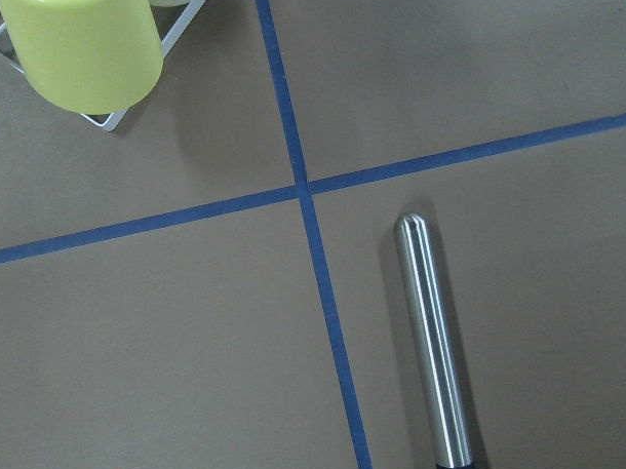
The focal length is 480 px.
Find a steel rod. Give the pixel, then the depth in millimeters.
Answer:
(435, 350), 330 millimeters

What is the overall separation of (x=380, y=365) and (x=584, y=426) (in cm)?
15.4

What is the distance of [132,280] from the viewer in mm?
344

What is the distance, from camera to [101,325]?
0.34 m

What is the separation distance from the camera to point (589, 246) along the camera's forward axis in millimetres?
350

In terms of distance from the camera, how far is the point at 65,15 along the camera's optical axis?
0.672ft

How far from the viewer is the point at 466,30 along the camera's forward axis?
35.4 cm

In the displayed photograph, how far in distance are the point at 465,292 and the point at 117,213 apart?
0.849ft

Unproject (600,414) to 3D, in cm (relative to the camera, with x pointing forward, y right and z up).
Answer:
(34.5, 20.9, -13.0)

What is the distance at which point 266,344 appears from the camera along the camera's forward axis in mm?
344

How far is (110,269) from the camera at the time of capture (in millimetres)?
344

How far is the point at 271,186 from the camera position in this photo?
1.141 ft

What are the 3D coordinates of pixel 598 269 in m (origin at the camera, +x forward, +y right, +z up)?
(0.349, 0.208, -0.025)

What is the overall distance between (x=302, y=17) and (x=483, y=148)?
0.16 metres

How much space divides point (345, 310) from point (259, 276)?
0.07 meters
